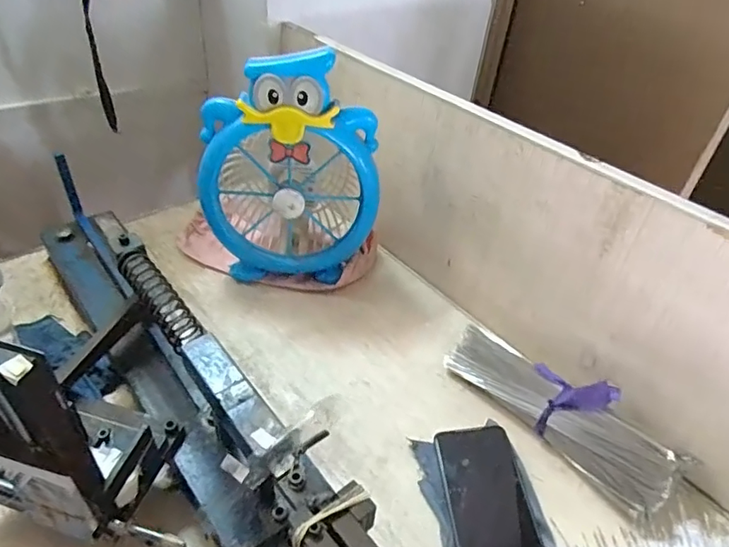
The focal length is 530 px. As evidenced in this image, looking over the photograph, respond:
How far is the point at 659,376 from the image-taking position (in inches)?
21.30

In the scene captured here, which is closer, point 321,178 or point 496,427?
point 496,427

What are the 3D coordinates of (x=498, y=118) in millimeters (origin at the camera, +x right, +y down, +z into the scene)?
(148, -171, 580)

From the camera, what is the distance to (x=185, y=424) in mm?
506

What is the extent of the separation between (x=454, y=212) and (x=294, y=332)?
261 millimetres

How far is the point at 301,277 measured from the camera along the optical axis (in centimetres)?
74.9

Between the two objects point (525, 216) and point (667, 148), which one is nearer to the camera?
point (525, 216)

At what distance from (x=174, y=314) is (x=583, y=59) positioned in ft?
4.282

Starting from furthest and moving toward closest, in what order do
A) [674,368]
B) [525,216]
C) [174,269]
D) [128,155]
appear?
[128,155]
[174,269]
[525,216]
[674,368]

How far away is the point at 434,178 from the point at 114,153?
2.418 ft

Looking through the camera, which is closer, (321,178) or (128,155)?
(321,178)

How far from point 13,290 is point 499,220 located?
2.096ft

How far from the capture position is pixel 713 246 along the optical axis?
1.496 ft

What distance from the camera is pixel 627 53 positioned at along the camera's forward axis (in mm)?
1254

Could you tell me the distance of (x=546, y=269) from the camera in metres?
0.609

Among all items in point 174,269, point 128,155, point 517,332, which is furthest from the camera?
point 128,155

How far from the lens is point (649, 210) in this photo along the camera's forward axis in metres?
0.489

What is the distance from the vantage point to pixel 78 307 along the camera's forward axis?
0.671 m

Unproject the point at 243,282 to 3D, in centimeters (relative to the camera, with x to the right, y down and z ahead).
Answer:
(-17.1, 1.2, 74.1)

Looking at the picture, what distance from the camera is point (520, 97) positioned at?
158.2 centimetres

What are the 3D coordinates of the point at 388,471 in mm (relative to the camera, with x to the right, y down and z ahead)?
(25, 207, 548)

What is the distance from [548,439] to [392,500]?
18.0 cm

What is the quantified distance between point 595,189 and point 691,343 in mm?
173
